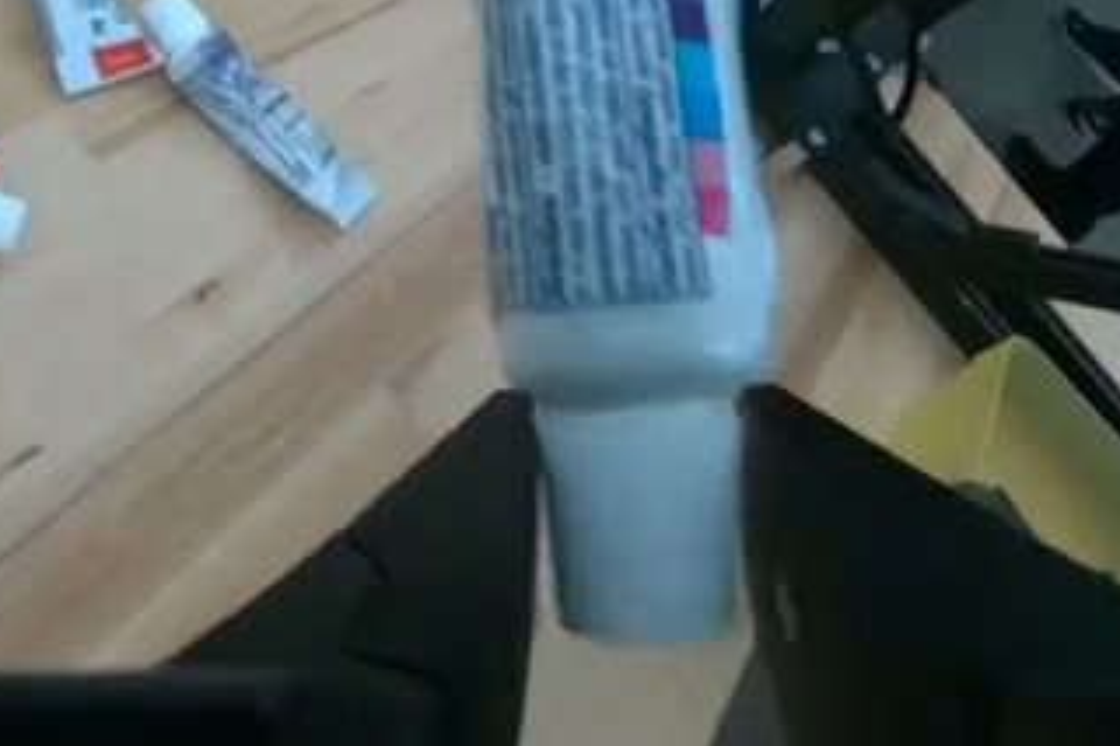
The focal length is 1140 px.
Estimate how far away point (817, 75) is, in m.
0.581
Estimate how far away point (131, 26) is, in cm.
37.1
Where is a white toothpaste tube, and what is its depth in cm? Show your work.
Position in the image: (243, 103)
Opposite edges: (145, 5), (355, 215)
Span in the image = √((355 - 145)² + (215 - 5)²) = 297 px
Real span ≈ 9.7 cm
Distance = focal length · real span / span in the image = 1140 · 9.7 / 297 = 37.2 cm
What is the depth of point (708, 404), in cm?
9.1
